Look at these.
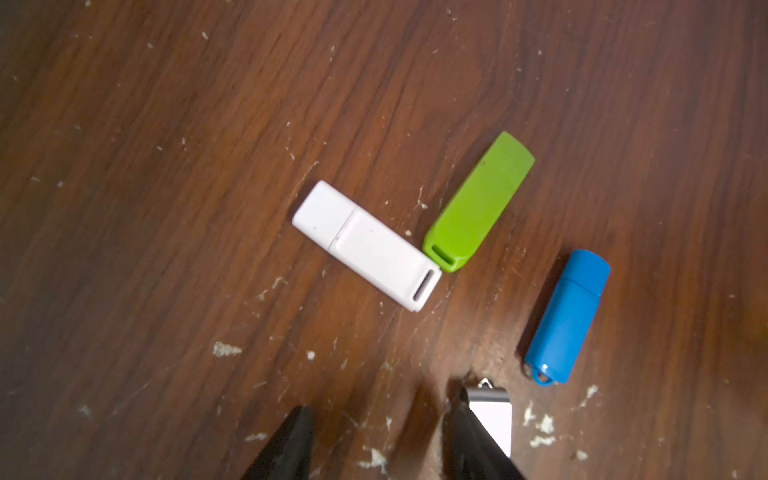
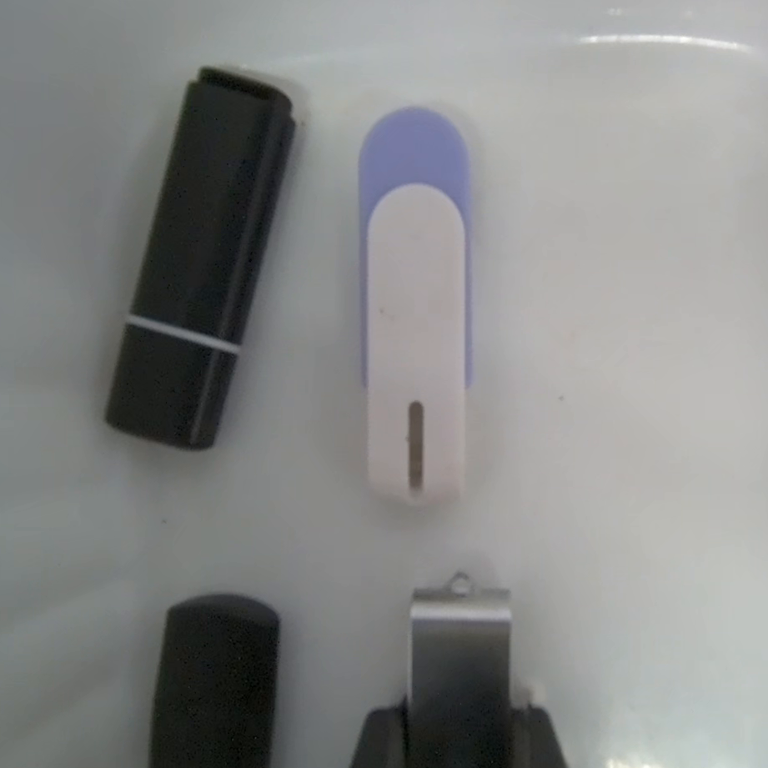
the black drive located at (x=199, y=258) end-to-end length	57 mm
